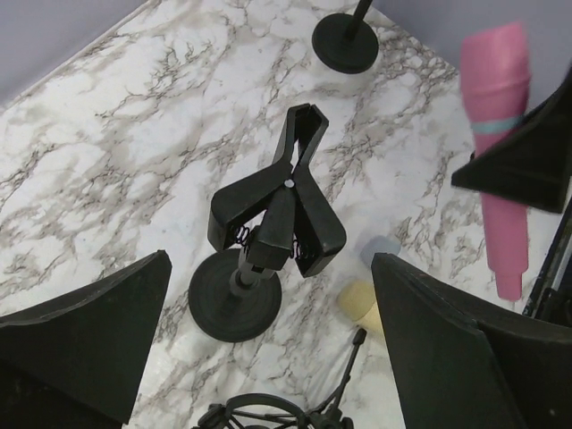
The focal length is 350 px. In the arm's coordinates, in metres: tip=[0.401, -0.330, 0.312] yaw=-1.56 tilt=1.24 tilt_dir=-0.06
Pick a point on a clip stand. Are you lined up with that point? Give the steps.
Clip stand: pixel (235, 290)
Where the gripper would land, going straight down: (273, 262)
Offset right in the picture ≈ -0.009 m
Offset up in the picture ≈ 0.012 m (measured in the arm's xy plane; from this camera angle, the point appears below the landing spot)
Picture right, in the arm's axes = (cos(yaw), sin(yaw)) = (cos(-1.56), sin(-1.56)) = (0.011, -1.000)
Picture up, in the arm's axes = (-sin(yaw), cos(yaw)) = (1.000, 0.011)
Move = offset right · picture right + offset up · picture up = -0.009 · (0.011, -1.000) + 0.012 · (1.000, 0.011) = (0.012, 0.009) m
Goal = tip + move = (0.401, -0.330) + (0.012, 0.009) = (0.413, -0.321) m
Length of the move = √(0.012² + 0.009²) = 0.015 m
Lined up (within 0.02 m)? 0.015 < 0.02, so yes
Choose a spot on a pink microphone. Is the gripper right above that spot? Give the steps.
Pink microphone: pixel (495, 73)
Where the gripper would land, going straight down: (273, 262)
Offset right in the picture ≈ 0.153 m
Offset up in the picture ≈ 0.140 m
Picture right, in the arm's axes = (cos(yaw), sin(yaw)) = (cos(-1.56), sin(-1.56)) = (0.011, -1.000)
Picture up, in the arm's axes = (-sin(yaw), cos(yaw)) = (1.000, 0.011)
Move = offset right · picture right + offset up · picture up = 0.153 · (0.011, -1.000) + 0.140 · (1.000, 0.011) = (0.142, -0.151) m
Goal = tip + move = (0.401, -0.330) + (0.142, -0.151) = (0.543, -0.481) m
Length of the move = √(0.142² + (-0.151)²) = 0.207 m
Lined up (within 0.02 m)? 0.207 ≥ 0.02, so no
